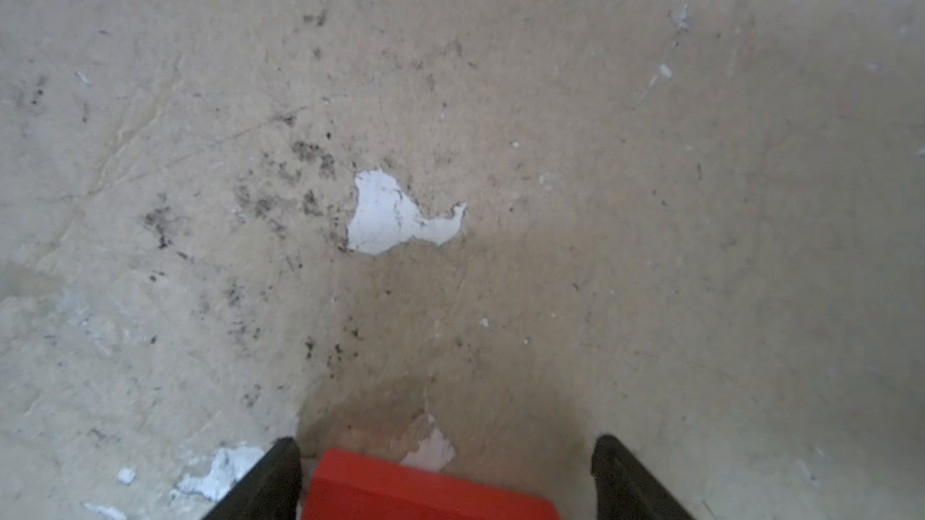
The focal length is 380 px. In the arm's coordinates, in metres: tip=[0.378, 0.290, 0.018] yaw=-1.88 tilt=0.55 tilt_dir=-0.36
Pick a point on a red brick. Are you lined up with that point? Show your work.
Red brick: at (433, 518)
Going straight down, the gripper lands at: (441, 461)
Error right in the image ≈ -0.001 m
Error up in the image ≈ -0.006 m
Image right, in the arm's axes = (cos(yaw), sin(yaw)) = (cos(-1.88), sin(-1.88)) = (-0.304, -0.953)
Image up, in the arm's axes = (-sin(yaw), cos(yaw)) = (0.953, -0.304)
Move = error right × image right + error up × image up = -0.001 × (-0.304, -0.953) + (-0.006) × (0.953, -0.304) = (-0.005, 0.003) m
New position = tip + move = (0.378, 0.290) + (-0.005, 0.003) = (0.373, 0.293) m
Length of the move = √((-0.005)² + 0.003²) = 0.006 m
Lined up (within 0.02 m)? 0.006 < 0.02, so yes
